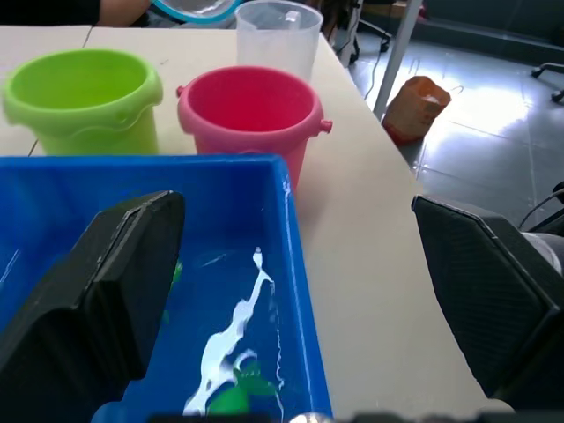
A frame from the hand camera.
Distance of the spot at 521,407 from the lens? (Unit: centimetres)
The spot at 521,407 sits about 6.2 cm away.
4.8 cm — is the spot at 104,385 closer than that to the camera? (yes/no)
no
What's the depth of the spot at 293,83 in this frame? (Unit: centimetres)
Roughly 28.3 cm from the viewpoint.
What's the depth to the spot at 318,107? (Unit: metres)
0.251 m from the camera.
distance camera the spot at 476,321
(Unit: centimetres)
It's roughly 7.0 cm from the lens.
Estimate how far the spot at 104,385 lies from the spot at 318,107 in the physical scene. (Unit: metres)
Estimated: 0.225 m.
